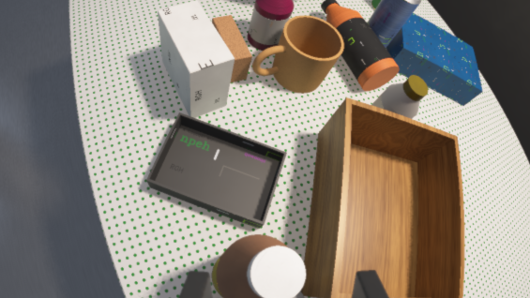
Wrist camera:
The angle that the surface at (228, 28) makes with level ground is 0°.
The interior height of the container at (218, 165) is 2.6 centimetres.
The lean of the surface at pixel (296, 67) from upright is 1°.
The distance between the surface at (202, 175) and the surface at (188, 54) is 14.0 centimetres.
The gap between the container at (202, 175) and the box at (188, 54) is 1.0 centimetres.
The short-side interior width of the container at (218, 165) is 8.6 centimetres.
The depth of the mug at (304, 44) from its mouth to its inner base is 7.3 centimetres.
